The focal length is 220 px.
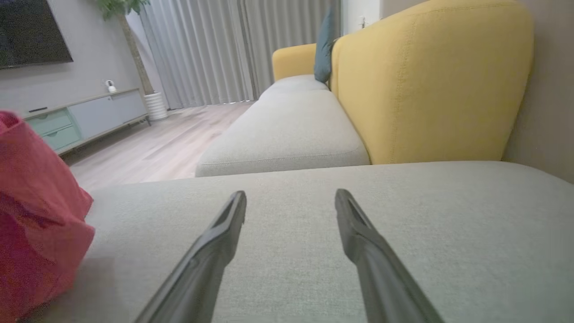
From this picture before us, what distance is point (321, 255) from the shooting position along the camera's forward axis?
266 millimetres

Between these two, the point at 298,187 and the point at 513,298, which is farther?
the point at 298,187

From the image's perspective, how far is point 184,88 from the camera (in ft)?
12.294

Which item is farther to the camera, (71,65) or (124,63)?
(124,63)

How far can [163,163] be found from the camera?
65.63 inches

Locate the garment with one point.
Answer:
[36,202]

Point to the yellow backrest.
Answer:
[425, 80]

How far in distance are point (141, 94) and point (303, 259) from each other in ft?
11.228

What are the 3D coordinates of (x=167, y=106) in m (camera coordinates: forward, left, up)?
(3.910, 2.130, 1.309)

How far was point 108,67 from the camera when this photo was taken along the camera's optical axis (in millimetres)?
2714

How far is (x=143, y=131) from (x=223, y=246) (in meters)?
3.276

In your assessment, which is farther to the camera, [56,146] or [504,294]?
[56,146]

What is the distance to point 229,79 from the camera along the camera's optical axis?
3624mm

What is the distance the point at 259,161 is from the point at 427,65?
0.472m

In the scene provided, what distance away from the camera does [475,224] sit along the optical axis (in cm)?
27.9

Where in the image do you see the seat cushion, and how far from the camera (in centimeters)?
(448, 224), 28.5 centimeters

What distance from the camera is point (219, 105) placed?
12.123 ft

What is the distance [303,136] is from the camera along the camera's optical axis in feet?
2.349

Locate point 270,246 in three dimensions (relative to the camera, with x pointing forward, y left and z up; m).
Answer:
(0.289, 0.022, -0.087)

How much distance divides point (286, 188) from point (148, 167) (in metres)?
1.634
